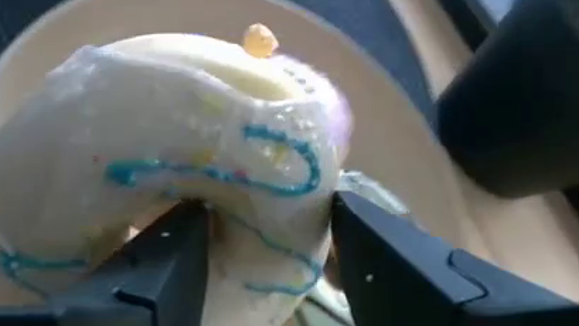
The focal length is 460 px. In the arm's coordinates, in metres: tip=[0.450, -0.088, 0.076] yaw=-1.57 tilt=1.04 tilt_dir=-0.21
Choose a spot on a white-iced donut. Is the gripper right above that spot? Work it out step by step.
White-iced donut: pixel (184, 180)
Going straight down, the gripper lands at: (276, 208)
Gap right in the picture ≈ -0.025 m
Gap up in the picture ≈ -0.003 m
Picture right, in the arm's axes = (cos(yaw), sin(yaw)) = (cos(-1.57), sin(-1.57)) = (0.001, -1.000)
Picture up, in the arm's axes = (-sin(yaw), cos(yaw)) = (1.000, 0.001)
Move = gap right × picture right + gap up × picture up = -0.025 × (0.001, -1.000) + (-0.003) × (1.000, 0.001) = (-0.003, 0.025) m
New position = tip + move = (0.450, -0.088) + (-0.003, 0.025) = (0.447, -0.063) m
Length of the move = √((-0.003)² + 0.025²) = 0.025 m
Lined up (within 0.02 m)? 0.025 ≥ 0.02, so no
